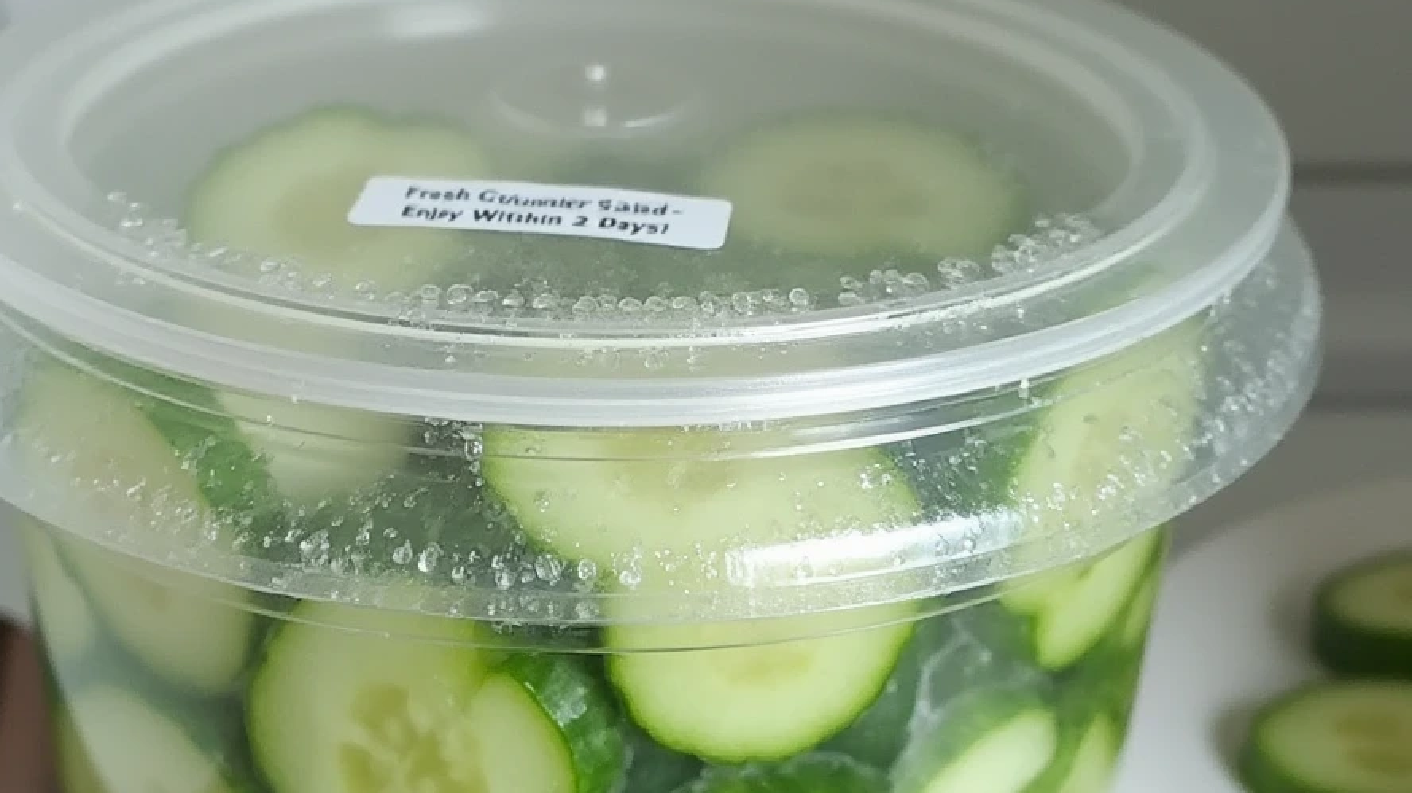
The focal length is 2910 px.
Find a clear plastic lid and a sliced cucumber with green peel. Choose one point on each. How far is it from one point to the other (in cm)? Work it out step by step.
Clear plastic lid: at (609, 270), depth ≈ 33.0 cm
Sliced cucumber with green peel: at (700, 506), depth ≈ 30.9 cm
Offset in the image plane ≈ 2.8 cm
Depth offset = 33.0 − 30.9 = 2.1 cm
Straight-line distance = √(offset in the image plane² + depth offset²) = √(2.8² + 2.1²) = 3.5 cm
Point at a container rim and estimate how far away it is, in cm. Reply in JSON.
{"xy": [605, 363], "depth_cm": 30.9}
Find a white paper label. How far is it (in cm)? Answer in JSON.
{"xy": [544, 212], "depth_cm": 34.5}
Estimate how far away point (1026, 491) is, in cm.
31.9
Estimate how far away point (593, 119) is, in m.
0.37
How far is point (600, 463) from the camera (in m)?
0.31
